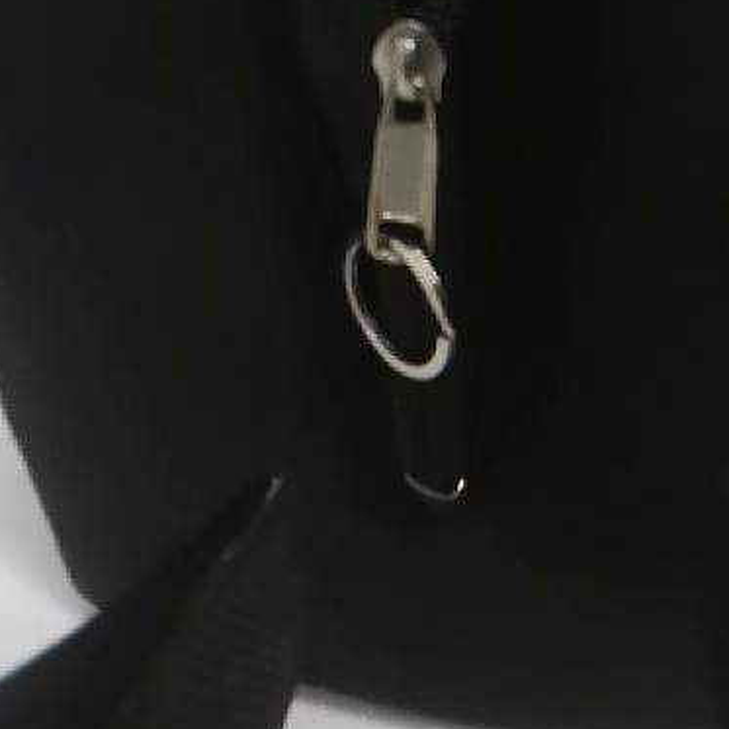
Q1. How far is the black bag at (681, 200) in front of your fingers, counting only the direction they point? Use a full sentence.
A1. Moving straight along its axis, the tool tip reaches the level of the black bag at (681, 200) after 0.9 in.

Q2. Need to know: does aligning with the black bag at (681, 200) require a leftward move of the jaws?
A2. no

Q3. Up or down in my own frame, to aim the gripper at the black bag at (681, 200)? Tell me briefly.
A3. The gripper should go up.

